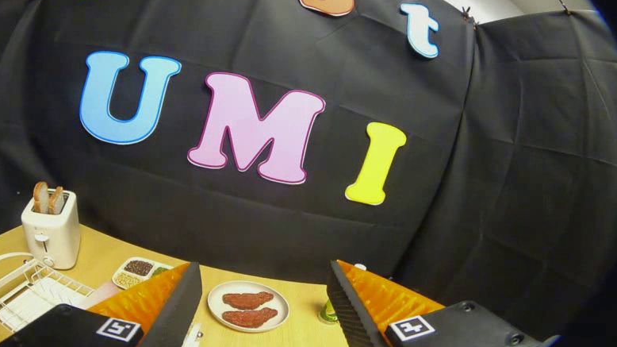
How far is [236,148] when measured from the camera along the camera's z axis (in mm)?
695

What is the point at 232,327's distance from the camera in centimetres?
44.2

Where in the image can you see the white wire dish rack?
(21, 291)

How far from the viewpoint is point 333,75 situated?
74.7cm

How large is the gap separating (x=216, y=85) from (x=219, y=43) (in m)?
0.156

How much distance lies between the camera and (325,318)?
1.768ft

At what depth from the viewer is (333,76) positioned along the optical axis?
2.453ft

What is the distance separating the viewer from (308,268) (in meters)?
0.812

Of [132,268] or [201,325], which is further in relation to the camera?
[132,268]

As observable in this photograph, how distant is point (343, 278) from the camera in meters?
0.124

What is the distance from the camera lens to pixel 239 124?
68.7cm

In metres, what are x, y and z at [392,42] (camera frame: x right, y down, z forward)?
(0.324, -0.529, 0.794)

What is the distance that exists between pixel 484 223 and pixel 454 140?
39.2 cm

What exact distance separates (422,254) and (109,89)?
4.294 ft

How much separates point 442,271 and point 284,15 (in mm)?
1206

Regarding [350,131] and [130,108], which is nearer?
[130,108]

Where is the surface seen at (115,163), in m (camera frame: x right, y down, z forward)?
(-0.560, -0.029, 0.610)

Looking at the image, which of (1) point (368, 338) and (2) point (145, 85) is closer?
(1) point (368, 338)
